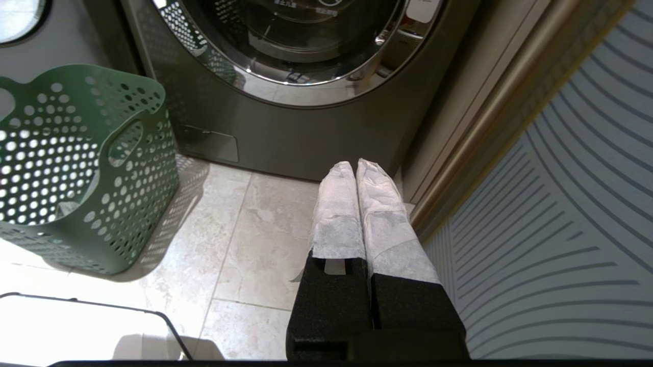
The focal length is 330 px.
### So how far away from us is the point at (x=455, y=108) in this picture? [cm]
69.1cm

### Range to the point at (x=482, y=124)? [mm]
243mm

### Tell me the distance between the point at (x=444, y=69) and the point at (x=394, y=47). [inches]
4.7in

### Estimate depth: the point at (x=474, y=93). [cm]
64.0cm

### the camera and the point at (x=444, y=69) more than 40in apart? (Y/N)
N

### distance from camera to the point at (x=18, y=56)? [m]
0.735m

